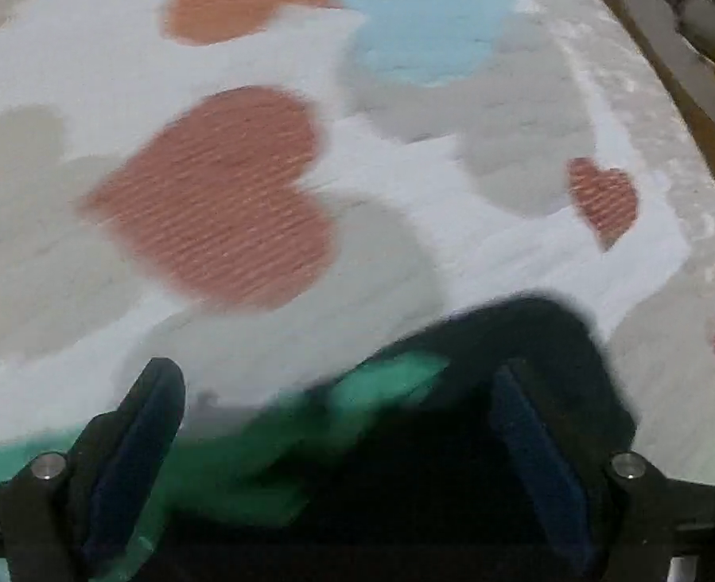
The camera is separated from the pants @ (423,494) by 14.8cm.
The spot at pixel (224,525) appears at a camera distance of 13.6cm.
Of the pair the spot at pixel (358,398) and the spot at pixel (548,87), the one farther out is the spot at pixel (548,87).
Out of the spot at pixel (598,148) and the spot at pixel (37,172), closest to the camera is the spot at pixel (37,172).
